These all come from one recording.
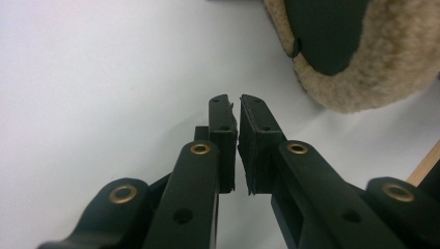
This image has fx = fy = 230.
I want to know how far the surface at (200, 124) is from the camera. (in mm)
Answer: Looks like 139 mm.
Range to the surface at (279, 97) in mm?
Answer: Somewhere near 156 mm.
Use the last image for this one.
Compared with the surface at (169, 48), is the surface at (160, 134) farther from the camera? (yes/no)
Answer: No
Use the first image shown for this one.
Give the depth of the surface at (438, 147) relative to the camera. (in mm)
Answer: Its depth is about 162 mm.
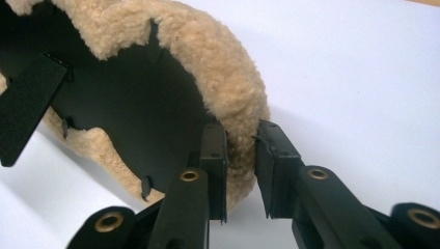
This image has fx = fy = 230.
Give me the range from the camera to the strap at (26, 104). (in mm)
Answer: Estimated at 142 mm.
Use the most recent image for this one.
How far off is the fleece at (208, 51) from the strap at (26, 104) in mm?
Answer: It's about 130 mm.
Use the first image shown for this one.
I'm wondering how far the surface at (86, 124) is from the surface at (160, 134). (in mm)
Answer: Just about 42 mm.
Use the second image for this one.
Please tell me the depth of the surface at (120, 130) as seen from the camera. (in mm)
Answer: The depth is 144 mm.
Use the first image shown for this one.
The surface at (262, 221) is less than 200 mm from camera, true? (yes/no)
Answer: Yes
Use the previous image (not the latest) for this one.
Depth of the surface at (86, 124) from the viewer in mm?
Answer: It's about 128 mm away.
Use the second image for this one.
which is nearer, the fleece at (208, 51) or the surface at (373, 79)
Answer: The fleece at (208, 51) sits closer.
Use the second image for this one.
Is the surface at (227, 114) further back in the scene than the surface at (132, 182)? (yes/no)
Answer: No
